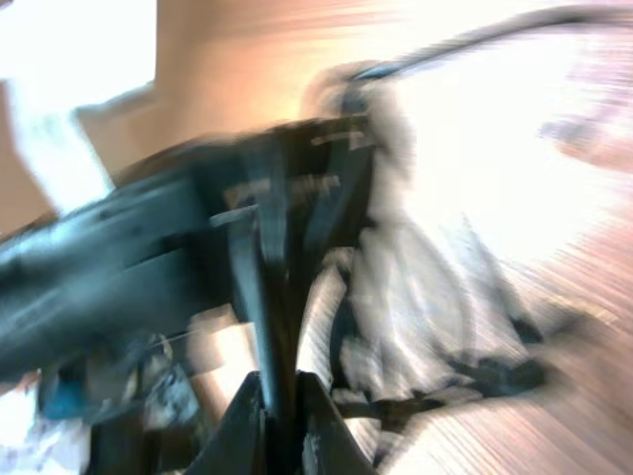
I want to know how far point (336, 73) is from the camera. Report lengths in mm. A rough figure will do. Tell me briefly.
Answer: The depth is 481 millimetres.
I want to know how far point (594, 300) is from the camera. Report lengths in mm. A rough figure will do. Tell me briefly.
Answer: The depth is 260 millimetres.
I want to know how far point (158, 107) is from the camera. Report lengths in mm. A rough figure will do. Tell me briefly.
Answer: The depth is 840 millimetres.
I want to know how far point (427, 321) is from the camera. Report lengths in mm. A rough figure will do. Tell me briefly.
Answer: The depth is 313 millimetres.
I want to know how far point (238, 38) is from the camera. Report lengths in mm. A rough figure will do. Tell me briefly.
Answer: The depth is 697 millimetres.
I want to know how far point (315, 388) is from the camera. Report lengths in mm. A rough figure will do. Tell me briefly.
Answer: The depth is 83 millimetres.
